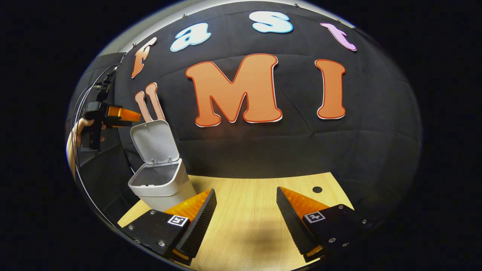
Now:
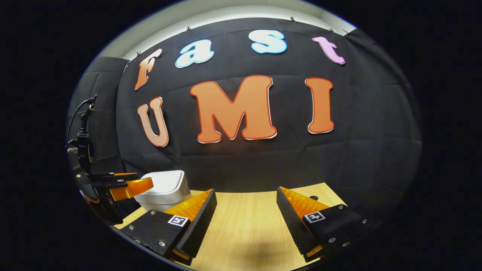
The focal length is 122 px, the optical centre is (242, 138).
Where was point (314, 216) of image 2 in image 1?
on the gripper
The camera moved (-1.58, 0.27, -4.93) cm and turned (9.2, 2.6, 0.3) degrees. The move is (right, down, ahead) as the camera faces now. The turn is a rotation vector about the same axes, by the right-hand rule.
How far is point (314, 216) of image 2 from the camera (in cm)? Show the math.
Match in image 1: it moves with the camera, so can't triangulate
Depth by eye ≈ 5.8 cm
